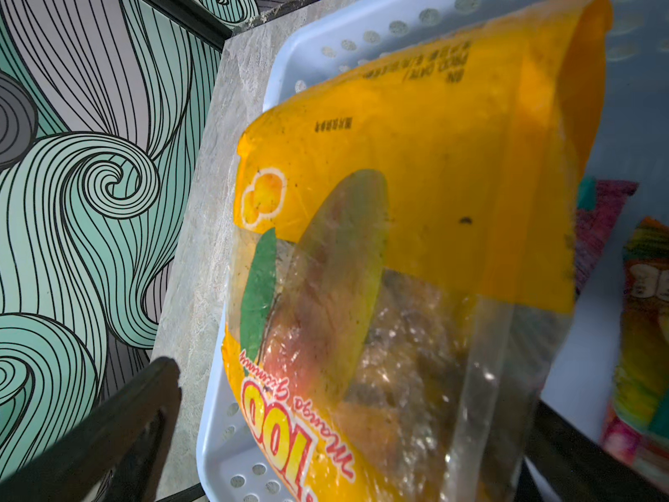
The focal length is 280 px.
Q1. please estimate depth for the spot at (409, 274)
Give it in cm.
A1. Depth: 7.5 centimetres.

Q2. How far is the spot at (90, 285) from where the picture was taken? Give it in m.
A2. Roughly 0.422 metres.

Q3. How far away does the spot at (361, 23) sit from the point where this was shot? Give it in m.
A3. Maybe 0.145 metres.

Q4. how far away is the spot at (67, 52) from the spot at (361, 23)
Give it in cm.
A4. Just about 43.6 centimetres.

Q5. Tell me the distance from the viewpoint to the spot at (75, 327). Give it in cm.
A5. About 42.2 centimetres from the camera.

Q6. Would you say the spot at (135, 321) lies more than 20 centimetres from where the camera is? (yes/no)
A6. Yes.

